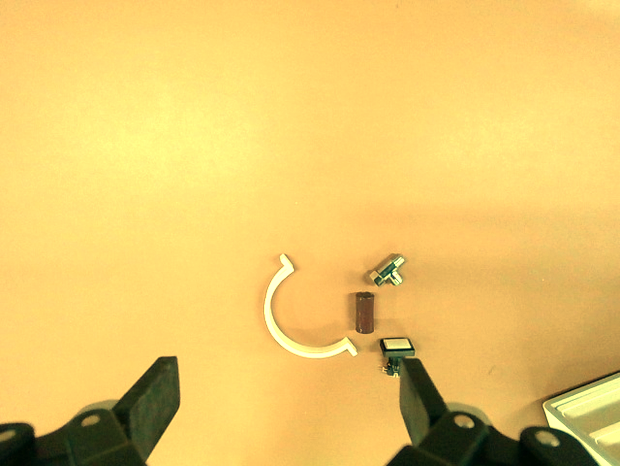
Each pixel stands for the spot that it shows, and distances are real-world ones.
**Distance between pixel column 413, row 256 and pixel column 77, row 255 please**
Looks like 0.529 m.

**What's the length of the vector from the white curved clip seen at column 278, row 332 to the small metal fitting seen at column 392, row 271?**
I get 0.206 m.

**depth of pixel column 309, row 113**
Maybe 0.558 m.

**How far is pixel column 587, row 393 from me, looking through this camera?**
It's roughly 0.636 m from the lens.

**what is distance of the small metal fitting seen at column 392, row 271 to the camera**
Approximately 0.590 m.

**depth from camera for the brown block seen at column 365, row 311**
Approximately 0.592 m.

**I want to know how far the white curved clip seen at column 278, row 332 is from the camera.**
It's about 0.603 m away.

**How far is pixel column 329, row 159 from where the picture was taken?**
That's 0.571 m.

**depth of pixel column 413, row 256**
0.604 m, roughly.

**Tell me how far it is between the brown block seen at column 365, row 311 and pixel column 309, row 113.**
Roughly 0.315 m.

